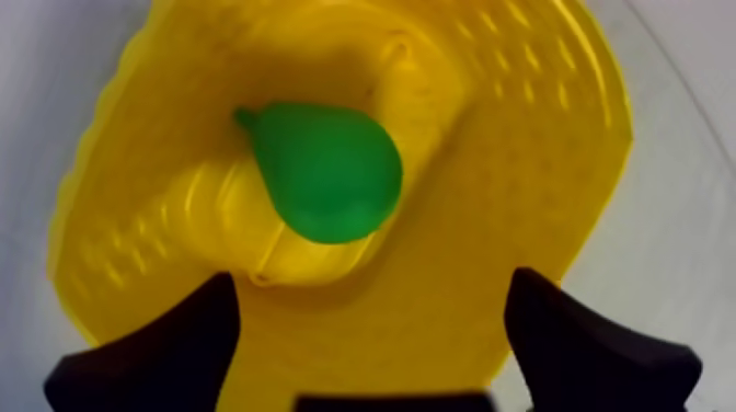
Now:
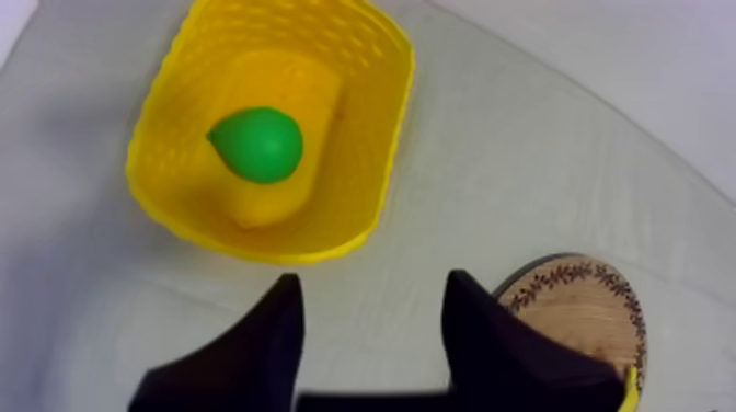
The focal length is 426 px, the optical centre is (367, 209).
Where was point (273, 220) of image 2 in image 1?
[305, 283]
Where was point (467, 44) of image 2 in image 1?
[648, 75]
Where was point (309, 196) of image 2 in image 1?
[368, 262]
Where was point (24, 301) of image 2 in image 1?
out of view
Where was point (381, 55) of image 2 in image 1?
[568, 107]
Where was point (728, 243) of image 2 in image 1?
out of view
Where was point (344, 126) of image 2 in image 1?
[455, 171]
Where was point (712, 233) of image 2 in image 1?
out of view
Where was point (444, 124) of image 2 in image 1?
hidden
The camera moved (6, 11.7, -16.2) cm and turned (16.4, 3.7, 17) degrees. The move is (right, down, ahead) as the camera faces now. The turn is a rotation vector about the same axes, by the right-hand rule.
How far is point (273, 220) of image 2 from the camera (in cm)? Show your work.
In image 1: (305, 283)
Lens distortion: small
Corrected for the turn = (305, 283) rotated by (-16.4, -3.7, -17) degrees = (316, 441)
Parallax in y = 441 - 220 = 221 px
Pixels from centre = 441 - 209 = 232 px
Depth = (focal length * move down - pixels from centre * move ahead) / parallax = (426 * 11.7 - 232 * (-16.2)) / 221 = (4984.2 - (-3758.4)) / 221 = 8742.6 / 221 = 39.6 cm
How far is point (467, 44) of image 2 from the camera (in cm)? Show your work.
In image 1: (648, 75)
Lens distortion: too large to triangulate
Depth by eye ~ 48.3 cm
